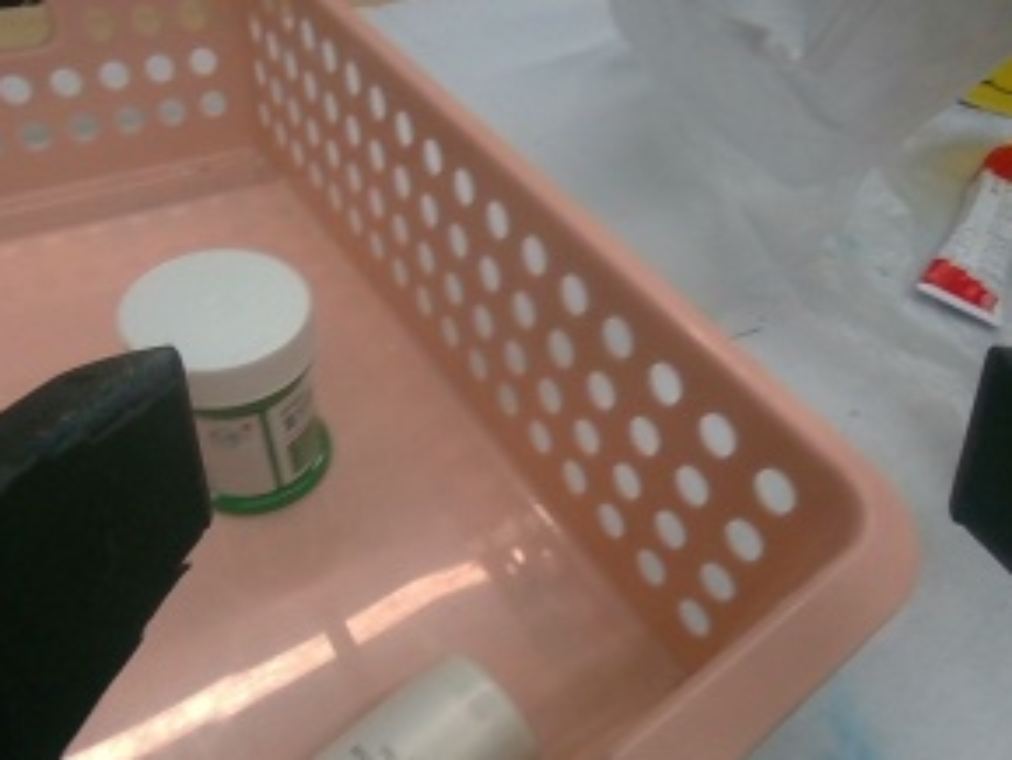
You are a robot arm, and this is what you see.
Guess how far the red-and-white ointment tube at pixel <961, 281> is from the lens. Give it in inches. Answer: I'd say 11.4 inches.
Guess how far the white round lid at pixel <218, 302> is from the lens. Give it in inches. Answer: I'd say 6.6 inches.
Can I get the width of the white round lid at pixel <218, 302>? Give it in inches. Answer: Somewhere near 1.6 inches.
